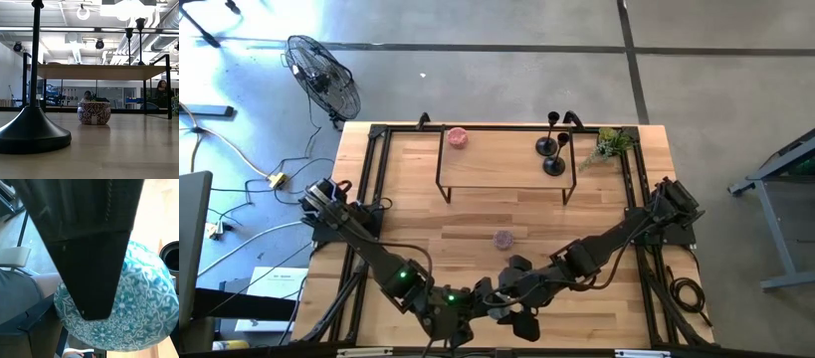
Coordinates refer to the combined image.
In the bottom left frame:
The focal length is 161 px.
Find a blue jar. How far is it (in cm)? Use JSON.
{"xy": [148, 286], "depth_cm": 7.2}
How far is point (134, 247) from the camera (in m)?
0.076
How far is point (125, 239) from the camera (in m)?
0.053
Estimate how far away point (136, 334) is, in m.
0.082
